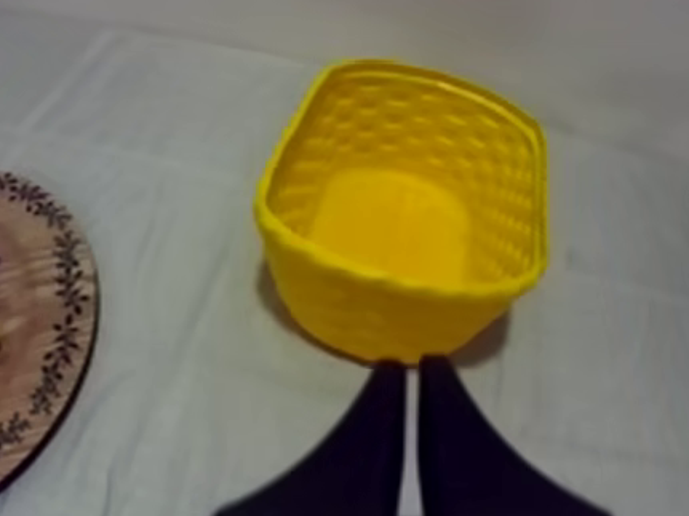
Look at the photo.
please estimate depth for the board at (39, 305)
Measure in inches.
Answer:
approximately 15.9 inches
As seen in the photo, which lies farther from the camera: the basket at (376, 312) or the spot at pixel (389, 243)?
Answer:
the spot at pixel (389, 243)
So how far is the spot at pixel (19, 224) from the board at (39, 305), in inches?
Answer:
approximately 3.3 inches
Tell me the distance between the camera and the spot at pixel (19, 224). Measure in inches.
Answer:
approximately 17.6 inches
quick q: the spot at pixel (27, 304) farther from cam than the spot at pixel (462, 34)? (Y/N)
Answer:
N
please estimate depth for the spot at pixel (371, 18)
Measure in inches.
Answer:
approximately 23.6 inches
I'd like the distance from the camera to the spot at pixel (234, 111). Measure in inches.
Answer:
approximately 22.5 inches
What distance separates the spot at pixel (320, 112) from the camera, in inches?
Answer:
approximately 18.4 inches
